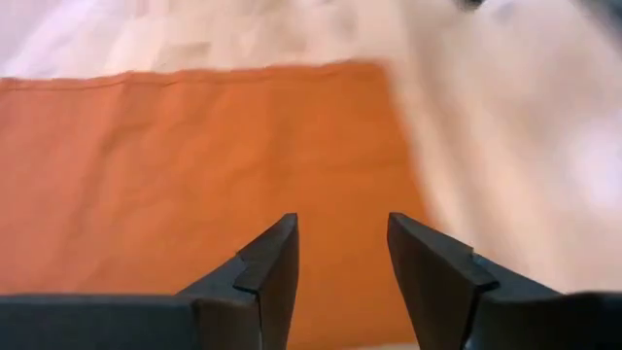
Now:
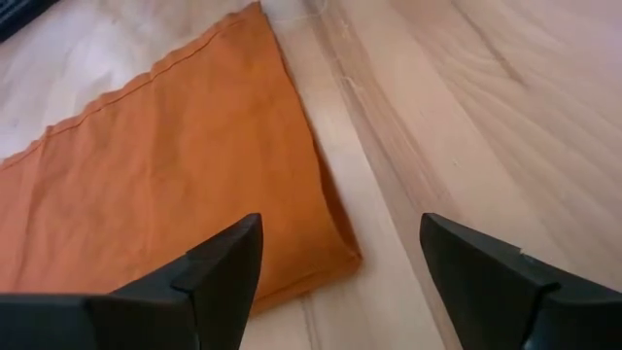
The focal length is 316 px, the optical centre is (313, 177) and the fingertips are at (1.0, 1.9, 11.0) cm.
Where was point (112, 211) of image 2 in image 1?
[207, 195]
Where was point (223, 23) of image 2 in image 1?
[348, 65]
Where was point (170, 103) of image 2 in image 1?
[284, 114]
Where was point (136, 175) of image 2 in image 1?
[242, 170]
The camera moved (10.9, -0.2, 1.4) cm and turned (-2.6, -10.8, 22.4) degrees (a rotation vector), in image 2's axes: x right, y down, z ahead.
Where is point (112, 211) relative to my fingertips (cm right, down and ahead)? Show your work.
Match in image 1: (207, 195)
Lens distortion: small
Corrected for the turn = (207, 195) rotated by (2.6, 10.8, -22.4) degrees = (280, 207)
Shift in x = 280 − 112 = 168 px
Pixels from centre = 280 − 313 = -33 px
Depth = (focal length × move right − pixels from centre × move ahead) / shift = (316 × 10.9 − (-33) × 1.4) / 168 = (3444.4 − (-46.2)) / 168 = 3490.6 / 168 = 20.8 cm
Right of the camera ≈ -13.4 cm
Down from the camera ≈ 2.2 cm
Offset = (right, down, depth) − fingertips = (-13.4, 2.2, 20.8) − (1.0, 1.9, 11.0) = (-14.4, 0.3, 9.8) cm
Between the fingers? no
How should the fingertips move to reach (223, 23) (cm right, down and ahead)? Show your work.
Match in image 1: (348, 65)
Lens distortion: small
Corrected for the turn = (348, 65) rotated by (2.6, 10.8, -22.4) degrees = (359, 29)
Shift in x = 359 − 223 = 136 px
Pixels from centre = 359 − 313 = 46 px
Depth = (focal length × move right − pixels from centre × move ahead) / shift = (316 × 10.9 − 46 × 1.4) / 136 = (3444.4 − 64.4) / 136 = 3380 / 136 = 24.9 cm
Right of the camera ≈ -7.2 cm
Down from the camera ≈ -12.3 cm
Offset = (right, down, depth) − fingertips = (-7.2, -12.3, 24.9) − (1.0, 1.9, 11.0) = (-8.2, -14.2, 13.9) cm
Between the fingers? no
